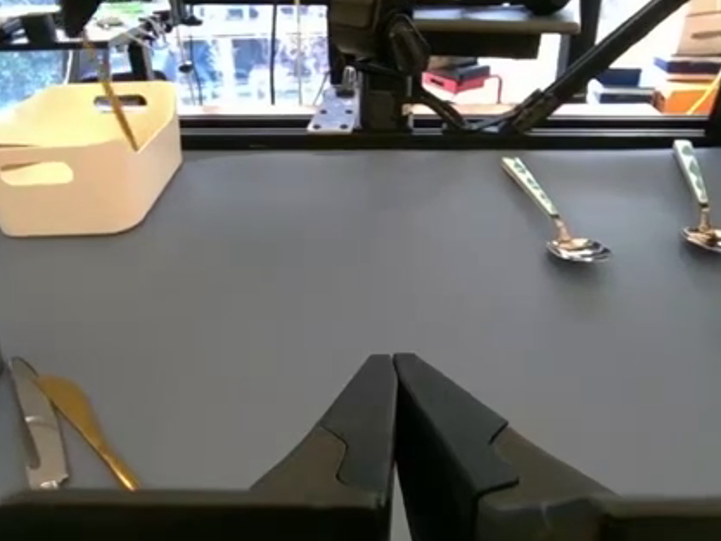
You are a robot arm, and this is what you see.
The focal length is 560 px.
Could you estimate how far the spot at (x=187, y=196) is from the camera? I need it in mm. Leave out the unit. 526
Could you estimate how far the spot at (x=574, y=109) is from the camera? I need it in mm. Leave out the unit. 680
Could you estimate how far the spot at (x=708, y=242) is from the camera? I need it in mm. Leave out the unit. 423
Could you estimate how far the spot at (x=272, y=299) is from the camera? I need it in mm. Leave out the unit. 385
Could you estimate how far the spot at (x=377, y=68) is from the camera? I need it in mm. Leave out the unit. 589
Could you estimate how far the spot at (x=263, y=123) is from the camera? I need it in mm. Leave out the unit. 661
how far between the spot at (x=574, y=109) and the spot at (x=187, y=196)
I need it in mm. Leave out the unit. 463
